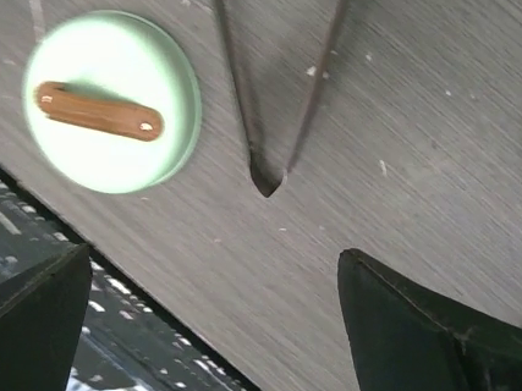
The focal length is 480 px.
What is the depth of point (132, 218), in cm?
32.8
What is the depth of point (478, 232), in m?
0.268
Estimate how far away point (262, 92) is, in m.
0.274
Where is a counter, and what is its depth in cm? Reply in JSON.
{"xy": [422, 146], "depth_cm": 26.0}
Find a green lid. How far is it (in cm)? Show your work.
Pixel: (114, 103)
Opposite edges: (79, 16), (144, 188)
Apparent size = sqrt((144 - 79)**2 + (188 - 16)**2) = 184 px
Physical size ~ 10.4 cm
Depth = focal length * physical size / apparent size = 480 * 10.4 / 184 = 27.1 cm
